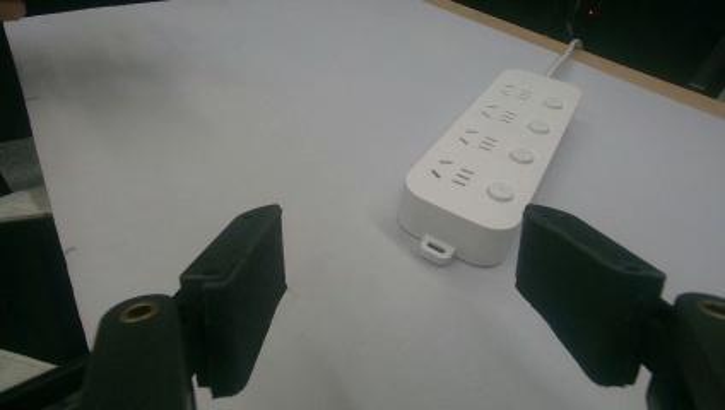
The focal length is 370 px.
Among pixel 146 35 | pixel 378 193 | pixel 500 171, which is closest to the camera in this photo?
pixel 500 171

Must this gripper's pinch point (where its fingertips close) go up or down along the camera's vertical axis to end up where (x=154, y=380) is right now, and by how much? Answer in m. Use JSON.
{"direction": "down", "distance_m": 0.017}

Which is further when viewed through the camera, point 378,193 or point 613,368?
point 378,193

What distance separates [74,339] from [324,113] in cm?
22.2

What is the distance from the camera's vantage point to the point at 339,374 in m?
0.160

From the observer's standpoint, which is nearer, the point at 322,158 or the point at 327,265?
the point at 327,265

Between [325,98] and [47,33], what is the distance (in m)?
0.323

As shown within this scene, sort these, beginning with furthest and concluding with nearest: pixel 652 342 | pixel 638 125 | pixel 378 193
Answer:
pixel 638 125 > pixel 378 193 > pixel 652 342

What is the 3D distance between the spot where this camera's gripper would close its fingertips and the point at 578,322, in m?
0.053

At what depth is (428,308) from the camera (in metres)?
0.186

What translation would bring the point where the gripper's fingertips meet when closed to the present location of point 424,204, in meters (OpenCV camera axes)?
(0.025, -0.007, 0.086)

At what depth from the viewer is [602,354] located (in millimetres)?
75

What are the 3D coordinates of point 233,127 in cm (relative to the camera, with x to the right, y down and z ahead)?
(-10.0, -6.0, 29.0)

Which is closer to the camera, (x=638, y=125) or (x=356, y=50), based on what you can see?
(x=638, y=125)

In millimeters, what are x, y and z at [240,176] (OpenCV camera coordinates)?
(-81, -19, 249)

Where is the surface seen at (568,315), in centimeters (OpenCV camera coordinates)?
(4.7, 2.5, 8.3)

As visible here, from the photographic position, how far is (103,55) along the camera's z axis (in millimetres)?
366

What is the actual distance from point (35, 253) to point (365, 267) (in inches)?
7.13

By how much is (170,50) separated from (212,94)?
113mm

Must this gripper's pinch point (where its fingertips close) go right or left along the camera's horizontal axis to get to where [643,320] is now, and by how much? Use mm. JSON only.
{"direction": "right", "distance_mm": 44}

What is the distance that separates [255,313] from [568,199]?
238 mm

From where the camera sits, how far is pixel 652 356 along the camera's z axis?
6.8 centimetres

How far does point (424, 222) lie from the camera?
0.674 feet

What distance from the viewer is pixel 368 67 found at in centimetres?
38.1

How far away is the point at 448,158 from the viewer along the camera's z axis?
0.224m

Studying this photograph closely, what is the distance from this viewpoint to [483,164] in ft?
0.726

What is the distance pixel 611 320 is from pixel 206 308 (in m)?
0.076
